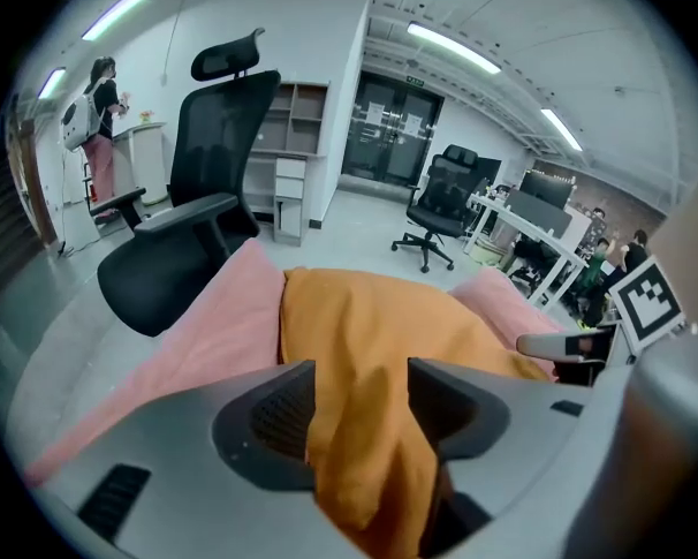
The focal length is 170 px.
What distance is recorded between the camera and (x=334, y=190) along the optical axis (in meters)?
2.903

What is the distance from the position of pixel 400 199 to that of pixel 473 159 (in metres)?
2.389

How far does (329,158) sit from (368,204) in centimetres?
146.9

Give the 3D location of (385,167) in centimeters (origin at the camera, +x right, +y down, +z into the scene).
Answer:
(77.3, -245.3, 336.0)

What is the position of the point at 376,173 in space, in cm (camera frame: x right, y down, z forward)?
(57.7, -233.9, 343.9)

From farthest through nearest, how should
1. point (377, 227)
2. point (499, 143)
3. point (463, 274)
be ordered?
1. point (499, 143)
2. point (377, 227)
3. point (463, 274)

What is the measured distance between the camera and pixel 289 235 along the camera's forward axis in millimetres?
1358

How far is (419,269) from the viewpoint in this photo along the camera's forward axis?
1476 mm

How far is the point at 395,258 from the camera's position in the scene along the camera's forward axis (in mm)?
1530

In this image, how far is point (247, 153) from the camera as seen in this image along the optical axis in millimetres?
426

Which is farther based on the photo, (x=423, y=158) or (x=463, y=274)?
(x=423, y=158)

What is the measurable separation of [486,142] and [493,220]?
254.6cm

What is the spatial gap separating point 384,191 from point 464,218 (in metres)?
2.597

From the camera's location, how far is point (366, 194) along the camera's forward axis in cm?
338.0

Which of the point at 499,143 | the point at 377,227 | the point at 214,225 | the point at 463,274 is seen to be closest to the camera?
the point at 214,225

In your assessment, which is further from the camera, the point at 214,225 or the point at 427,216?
the point at 427,216

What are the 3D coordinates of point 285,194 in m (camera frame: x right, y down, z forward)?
(-0.457, -0.602, 1.126)

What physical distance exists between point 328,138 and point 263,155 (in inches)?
21.96

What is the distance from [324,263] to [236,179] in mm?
872

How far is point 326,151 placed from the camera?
1.232 m

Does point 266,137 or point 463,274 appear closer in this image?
point 266,137

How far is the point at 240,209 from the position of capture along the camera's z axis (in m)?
0.501

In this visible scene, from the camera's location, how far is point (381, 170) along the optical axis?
339.1cm
